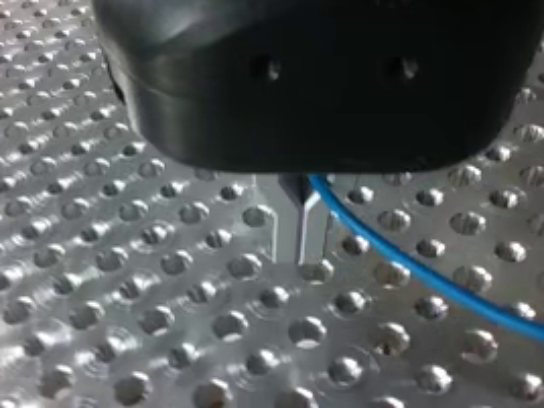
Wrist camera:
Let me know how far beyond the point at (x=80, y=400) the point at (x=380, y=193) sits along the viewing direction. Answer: Approx. 3.9 cm
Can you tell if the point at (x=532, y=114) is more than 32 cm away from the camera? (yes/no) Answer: No
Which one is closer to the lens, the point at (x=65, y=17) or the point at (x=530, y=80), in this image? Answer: The point at (x=530, y=80)
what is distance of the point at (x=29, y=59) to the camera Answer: Approx. 26.9 cm
